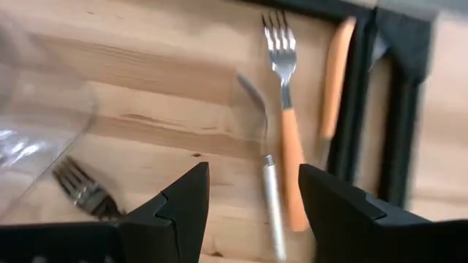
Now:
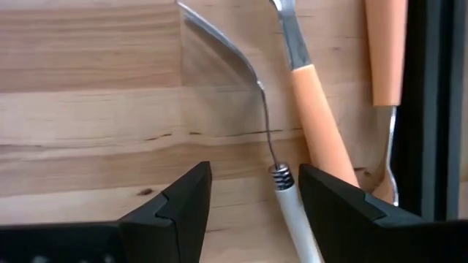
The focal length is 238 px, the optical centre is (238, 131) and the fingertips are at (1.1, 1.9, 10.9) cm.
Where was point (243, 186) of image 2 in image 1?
[246, 164]
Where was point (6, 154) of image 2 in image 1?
[134, 119]
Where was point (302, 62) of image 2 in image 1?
[288, 107]
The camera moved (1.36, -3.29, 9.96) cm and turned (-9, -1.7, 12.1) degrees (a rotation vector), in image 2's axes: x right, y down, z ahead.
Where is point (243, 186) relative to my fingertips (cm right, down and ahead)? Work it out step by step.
Match in image 1: (246, 164)
Lens distortion: small
Corrected for the turn = (246, 164) rotated by (9, 1.7, -12.1) degrees = (256, 124)
Shift in y = 124 - 186 = -62 px
Pixels from centre = 124 - 131 = -7 px
Depth = (focal length * move down - pixels from centre * move ahead) / shift = (238 * (-3.29) - (-7) * 9.96) / (-62) = (-783.02 - (-69.72)) / (-62) = -713.3 / (-62) = 11.5 cm
Right of the camera = (x - centre x) * depth / focal length = (243 - 238) * 11.5 / 238 = 0.2 cm
Down from the camera = (y - centre y) * depth / focal length = (186 - 131) * 11.5 / 238 = 2.7 cm
Offset = (right, down, depth) - fingertips = (0.2, 2.7, 11.5) - (1.1, 1.9, 10.9) = (-0.9, 0.8, 0.6) cm
Would closing now pinch that exact spot? yes
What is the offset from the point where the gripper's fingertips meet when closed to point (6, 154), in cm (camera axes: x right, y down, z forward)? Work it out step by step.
Match in image 1: (134, 119)
Lens distortion: small
Corrected for the turn = (134, 119) rotated by (9, 1.7, -12.1) degrees = (137, 103)
Shift in x = 137 - 6 = 131 px
Pixels from centre = 137 - 238 = -101 px
Depth = (focal length * move right - pixels from centre * move ahead) / shift = (238 * 1.36 - (-101) * 9.96) / 131 = (323.68 - (-1005.96)) / 131 = 1329.64 / 131 = 10.1 cm
Right of the camera ~ -10.0 cm
Down from the camera ~ 1.0 cm
Offset = (right, down, depth) - fingertips = (-10.0, 1.0, 10.1) - (1.1, 1.9, 10.9) = (-11.1, -0.9, -0.8) cm
Would closing now pinch that exact spot? no
